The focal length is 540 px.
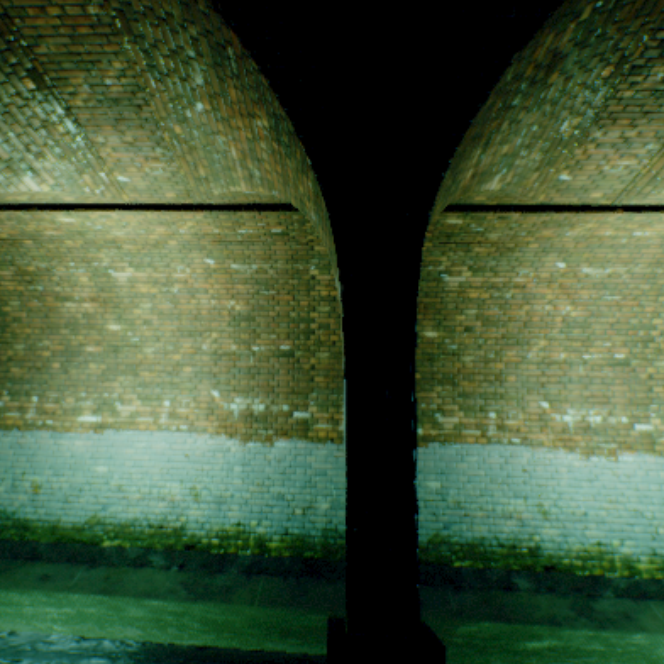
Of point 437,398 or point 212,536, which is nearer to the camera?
point 212,536

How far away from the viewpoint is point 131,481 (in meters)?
8.23

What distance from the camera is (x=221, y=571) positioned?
7.76 meters

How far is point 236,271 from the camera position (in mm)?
8004

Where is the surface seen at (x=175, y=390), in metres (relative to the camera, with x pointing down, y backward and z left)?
(0.91, -8.57, 2.53)

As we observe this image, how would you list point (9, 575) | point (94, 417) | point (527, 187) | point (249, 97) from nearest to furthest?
point (249, 97) < point (527, 187) < point (9, 575) < point (94, 417)

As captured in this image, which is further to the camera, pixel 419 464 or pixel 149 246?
pixel 419 464

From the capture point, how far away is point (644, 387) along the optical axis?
8571mm

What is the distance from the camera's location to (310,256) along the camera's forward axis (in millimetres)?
7782

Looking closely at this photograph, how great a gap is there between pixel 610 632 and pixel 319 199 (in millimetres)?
6288

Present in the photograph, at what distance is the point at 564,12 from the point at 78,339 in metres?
7.89

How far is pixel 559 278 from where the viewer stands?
26.3 ft

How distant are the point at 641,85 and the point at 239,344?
6086 millimetres

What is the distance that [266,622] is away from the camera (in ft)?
21.1

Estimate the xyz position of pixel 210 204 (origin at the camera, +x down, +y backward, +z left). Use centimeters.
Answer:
(-162, -662, 155)

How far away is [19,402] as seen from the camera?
336 inches

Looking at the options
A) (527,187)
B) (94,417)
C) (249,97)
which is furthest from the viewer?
(94,417)

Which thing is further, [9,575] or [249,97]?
[9,575]

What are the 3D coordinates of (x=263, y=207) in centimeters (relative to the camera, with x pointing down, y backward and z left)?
(-156, -661, 88)

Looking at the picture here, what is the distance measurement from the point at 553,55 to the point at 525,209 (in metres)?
2.75

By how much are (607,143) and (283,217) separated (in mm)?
3586

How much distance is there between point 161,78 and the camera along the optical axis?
4.51 metres

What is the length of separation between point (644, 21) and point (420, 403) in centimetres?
570
